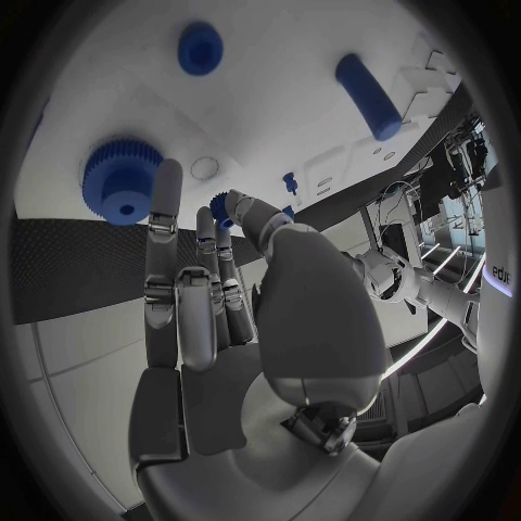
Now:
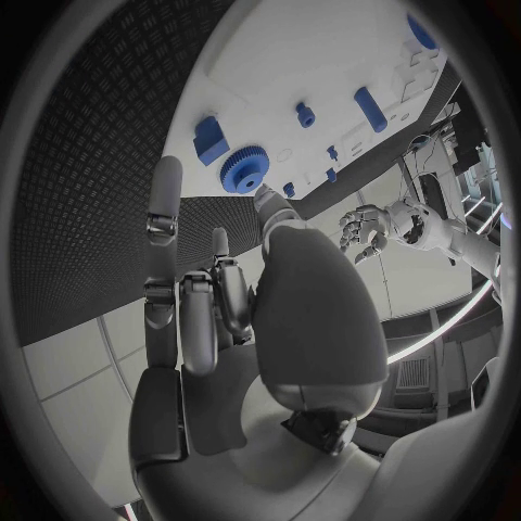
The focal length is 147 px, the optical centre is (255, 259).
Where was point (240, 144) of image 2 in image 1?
[105, 137]
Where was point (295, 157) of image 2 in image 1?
[230, 178]
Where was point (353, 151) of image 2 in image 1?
[319, 188]
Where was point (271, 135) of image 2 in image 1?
[166, 122]
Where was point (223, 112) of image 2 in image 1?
out of view
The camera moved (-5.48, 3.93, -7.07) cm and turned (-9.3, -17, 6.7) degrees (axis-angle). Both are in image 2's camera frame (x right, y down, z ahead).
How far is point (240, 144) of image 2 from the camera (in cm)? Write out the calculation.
Same point in image 1: (105, 137)
Lens distortion: too large to triangulate
Depth by eye ≈ 12.6 cm
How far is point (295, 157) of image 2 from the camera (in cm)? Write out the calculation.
Same point in image 1: (230, 178)
Lens distortion: too large to triangulate
Depth by eye ≈ 19.5 cm
